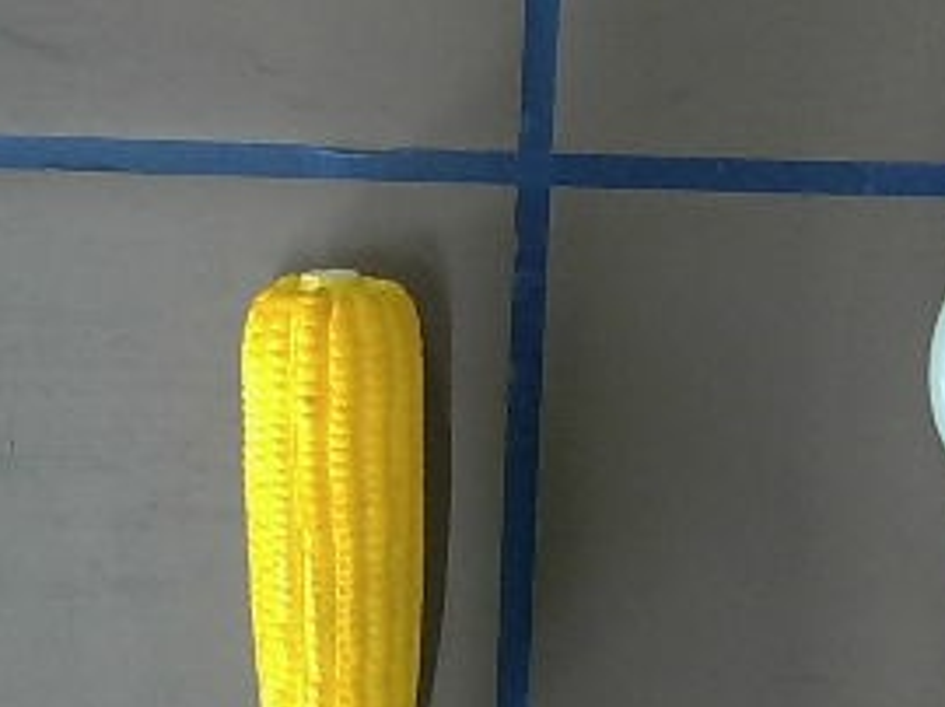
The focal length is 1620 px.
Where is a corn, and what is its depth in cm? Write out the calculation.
Position in the image: (334, 337)
Edge pixels: (250, 589), (421, 589)
Size in the image = 421 - 250 = 171 px
Real size ≈ 4.7 cm
Depth = focal length × real size / size in the image = 1620 × 4.7 / 171 = 44.5 cm
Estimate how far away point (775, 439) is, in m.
0.481
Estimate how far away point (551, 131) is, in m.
0.471
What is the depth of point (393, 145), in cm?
47.1
